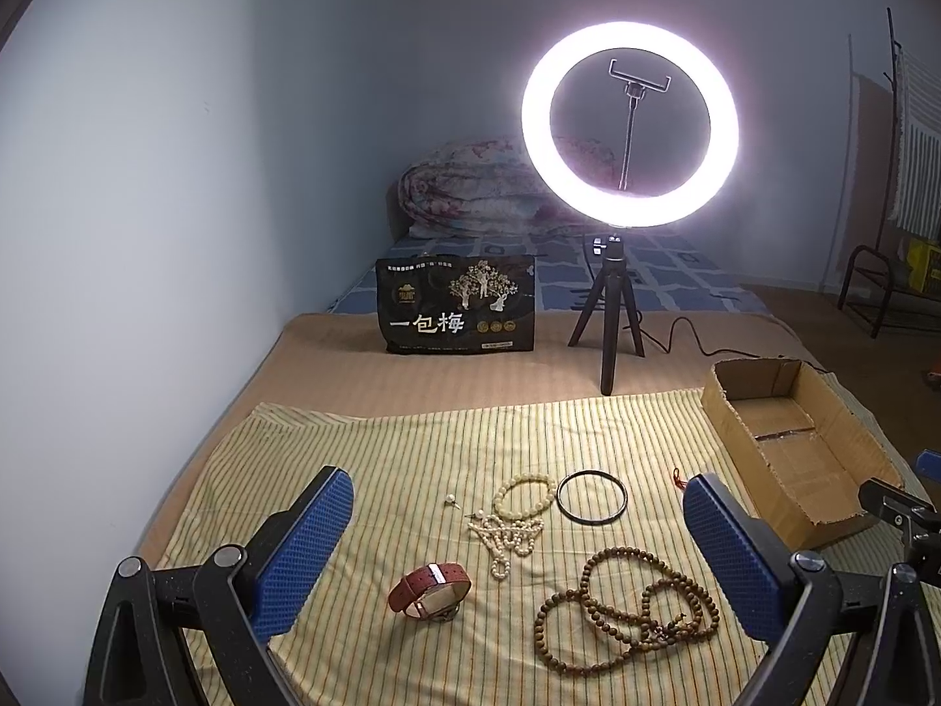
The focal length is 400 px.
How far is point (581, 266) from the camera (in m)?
1.004
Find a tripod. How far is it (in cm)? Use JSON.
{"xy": [613, 338], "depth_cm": 52.2}
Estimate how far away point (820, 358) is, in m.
1.216
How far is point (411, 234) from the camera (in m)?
1.231
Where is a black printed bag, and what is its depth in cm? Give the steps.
Position in the image: (456, 305)
Opposite edges: (375, 305), (535, 303)
Apparent size = sqrt((535 - 375)^2 + (305 - 303)^2) = 160 px
Actual size: about 23.7 cm
Depth = focal length * actual size / apparent size = 400 * 23.7 / 160 = 59.2 cm
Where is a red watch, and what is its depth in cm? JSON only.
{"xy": [429, 591], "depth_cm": 24.7}
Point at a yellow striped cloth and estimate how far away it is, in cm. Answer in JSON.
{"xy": [396, 442], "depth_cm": 43.9}
